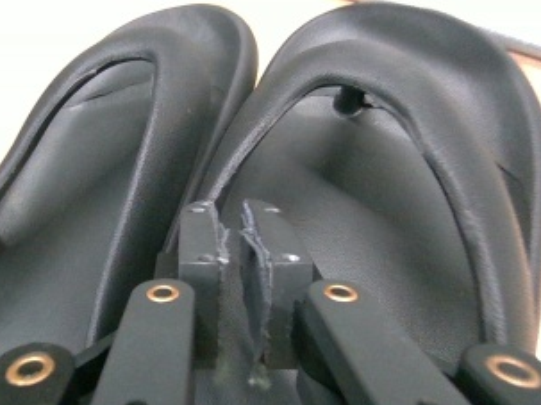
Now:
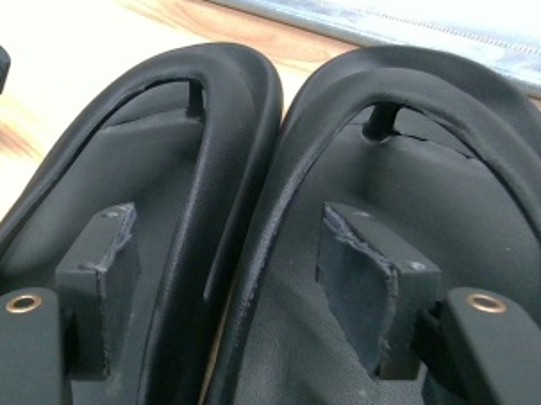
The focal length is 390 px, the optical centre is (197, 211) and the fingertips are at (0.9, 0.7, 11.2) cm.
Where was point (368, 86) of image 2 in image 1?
[317, 67]
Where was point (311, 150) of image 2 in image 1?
[245, 143]
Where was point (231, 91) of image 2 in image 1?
[182, 71]
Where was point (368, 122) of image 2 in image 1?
[340, 94]
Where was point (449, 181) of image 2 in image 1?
[416, 159]
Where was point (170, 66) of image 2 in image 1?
[123, 45]
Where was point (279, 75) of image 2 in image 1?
[256, 39]
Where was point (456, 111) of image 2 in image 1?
[404, 96]
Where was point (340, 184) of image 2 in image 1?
[303, 163]
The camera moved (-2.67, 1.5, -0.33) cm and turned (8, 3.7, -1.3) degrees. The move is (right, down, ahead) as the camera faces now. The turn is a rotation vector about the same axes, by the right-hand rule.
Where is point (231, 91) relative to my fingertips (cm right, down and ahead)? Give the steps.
In image 1: (182, 71)
Lens distortion: small
Without the rotation = (182, 71) rotated by (-8, -3.7, 1.3) degrees = (160, 129)
Shift in x = 160 - 231 = -71 px
Pixels from centre = 160 - 197 = -37 px
Depth = (focal length × move right - pixels from centre × move ahead) / shift = (390 × (-2.67) - (-37) × (-0.33)) / (-71) = (-1041.3 - 12.21) / (-71) = -1053.51 / (-71) = 14.8 cm
Right of the camera = (x - centre x) × depth / focal length = (231 - 197) × 14.8 / 390 = 1.3 cm
Down from the camera = (y - centre y) × depth / focal length = (91 - 211) × 14.8 / 390 = -4.6 cm
From the fingertips = (right, down, depth) - fingertips = (1.3, -4.6, 14.8) - (0.9, 0.7, 11.2) = (0.4, -5.3, 3.6) cm
Between the fingers? no
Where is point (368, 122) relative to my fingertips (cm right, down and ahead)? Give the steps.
In image 1: (340, 94)
Lens distortion: small
Without the rotation = (340, 94) rotated by (-8, -3.7, 1.3) degrees = (310, 156)
Shift in x = 310 - 368 = -58 px
Pixels from centre = 310 - 197 = 113 px
Depth = (focal length × move right - pixels from centre × move ahead) / shift = (390 × (-2.67) - 113 × (-0.33)) / (-58) = (-1041.3 - (-37.29)) / (-58) = -1004.01 / (-58) = 17.3 cm
Right of the camera = (x - centre x) × depth / focal length = (368 - 197) × 17.3 / 390 = 7.6 cm
Down from the camera = (y - centre y) × depth / focal length = (122 - 211) × 17.3 / 390 = -3.9 cm
From the fingertips = (right, down, depth) - fingertips = (7.6, -3.9, 17.3) - (0.9, 0.7, 11.2) = (6.7, -4.6, 6.1) cm
Between the fingers? no
